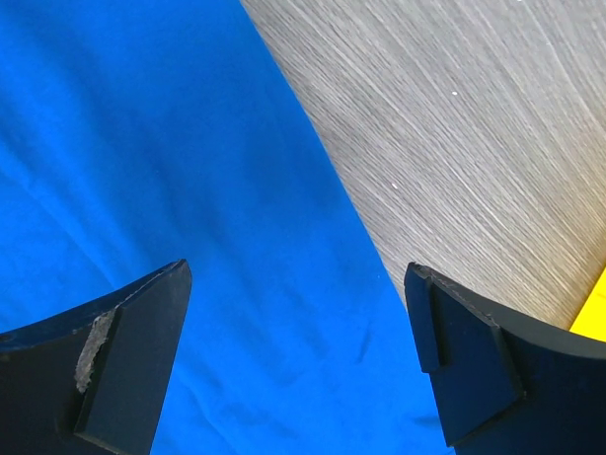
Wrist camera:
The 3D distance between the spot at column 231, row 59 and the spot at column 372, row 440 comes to 10 inches.
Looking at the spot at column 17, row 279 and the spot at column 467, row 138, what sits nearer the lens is the spot at column 17, row 279.
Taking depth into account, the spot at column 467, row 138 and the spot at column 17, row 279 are 10 inches apart.
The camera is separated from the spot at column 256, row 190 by 8 inches.
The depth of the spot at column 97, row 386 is 3 inches.
